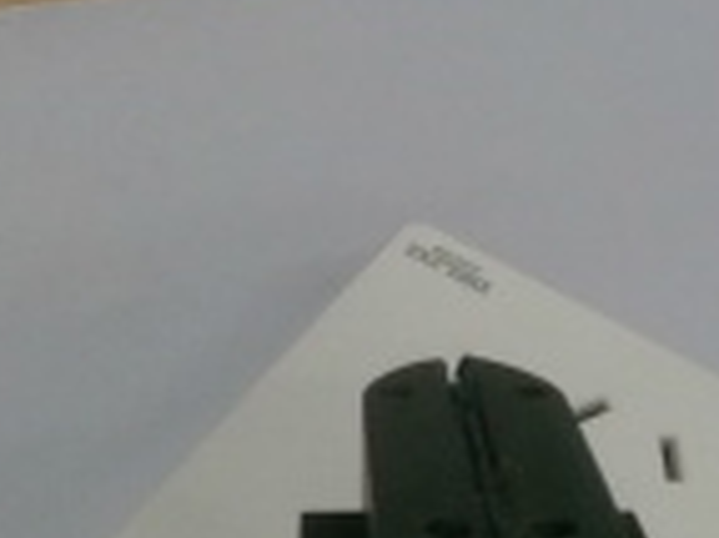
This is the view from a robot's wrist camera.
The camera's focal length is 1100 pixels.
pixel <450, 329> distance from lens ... 17 cm.
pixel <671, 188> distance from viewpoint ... 24 cm.
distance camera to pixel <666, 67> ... 27 cm.
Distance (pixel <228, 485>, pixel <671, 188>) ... 13 cm.
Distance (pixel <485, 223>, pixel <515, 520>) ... 15 cm.
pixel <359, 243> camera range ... 21 cm.
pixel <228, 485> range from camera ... 14 cm.
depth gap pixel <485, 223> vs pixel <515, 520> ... 14 cm.
